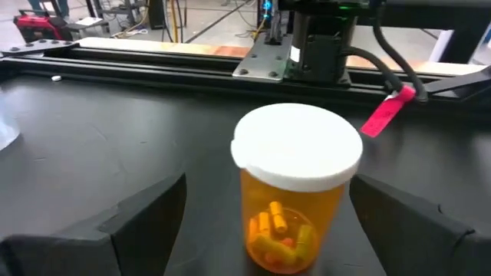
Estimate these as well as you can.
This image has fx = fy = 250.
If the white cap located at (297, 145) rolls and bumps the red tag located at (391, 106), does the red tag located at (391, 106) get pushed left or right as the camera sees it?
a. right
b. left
a
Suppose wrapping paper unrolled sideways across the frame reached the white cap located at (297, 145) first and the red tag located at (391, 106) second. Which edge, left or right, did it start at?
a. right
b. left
b
